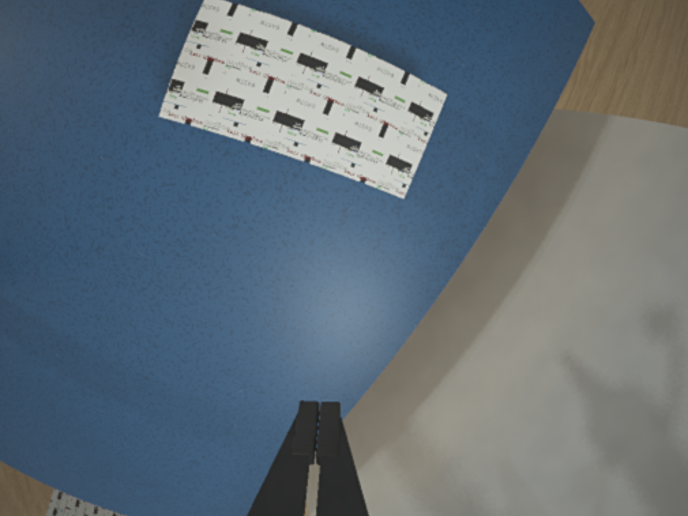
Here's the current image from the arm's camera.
How far is the spot at pixel (687, 424) from me, looking through this camera, in m? Return JSON.

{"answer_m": 0.236}

distance from camera to the box at (301, 95), in m? Return JSON.

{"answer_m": 0.256}

What distance is the spot at pixel (130, 316) from the camera at, in m? Return JSON.

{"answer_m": 0.339}

Using depth, how far is the box at (301, 95) from the spot at pixel (461, 128), in m? Return JSON.

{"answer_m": 0.188}

